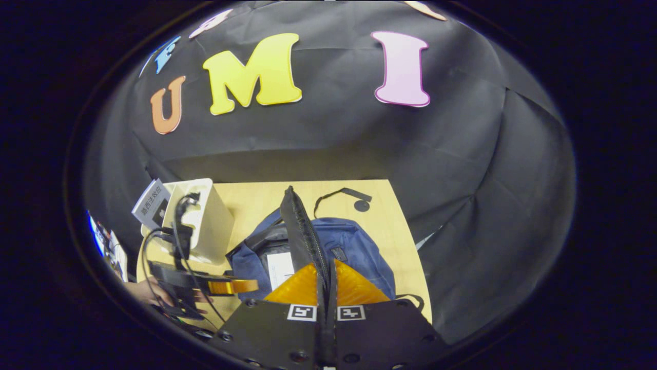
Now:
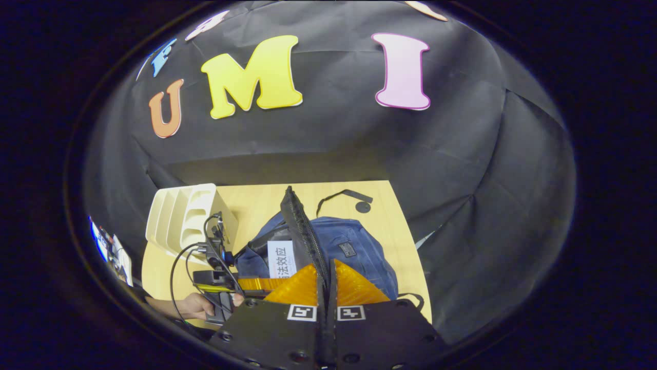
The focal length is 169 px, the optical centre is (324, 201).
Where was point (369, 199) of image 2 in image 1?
[368, 198]
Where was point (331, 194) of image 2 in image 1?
[329, 192]
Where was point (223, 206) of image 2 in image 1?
[219, 203]
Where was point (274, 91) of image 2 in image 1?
[274, 87]
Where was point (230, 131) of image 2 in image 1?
[229, 128]
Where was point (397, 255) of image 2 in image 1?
[396, 256]
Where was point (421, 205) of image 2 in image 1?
[421, 205]
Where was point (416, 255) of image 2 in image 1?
[416, 256]
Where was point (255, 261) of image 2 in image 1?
[250, 259]
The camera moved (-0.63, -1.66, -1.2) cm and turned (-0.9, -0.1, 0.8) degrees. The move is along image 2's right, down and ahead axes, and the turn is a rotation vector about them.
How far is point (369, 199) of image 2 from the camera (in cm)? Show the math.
Match in image 1: (368, 198)
Lens distortion: small
With the camera's turn undone = (368, 198) rotated by (0.9, 0.1, -0.8) degrees = (368, 195)
Parallax in y = 195 − 199 = -4 px, too small to triangulate
Depth ≈ 61.9 cm
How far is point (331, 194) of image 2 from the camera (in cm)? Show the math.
Match in image 1: (329, 192)
Lens distortion: small
With the camera's turn undone = (329, 192) rotated by (0.9, 0.1, -0.8) degrees = (329, 189)
Parallax in y = 189 − 194 = -5 px, too small to triangulate
Depth ≈ 65.0 cm
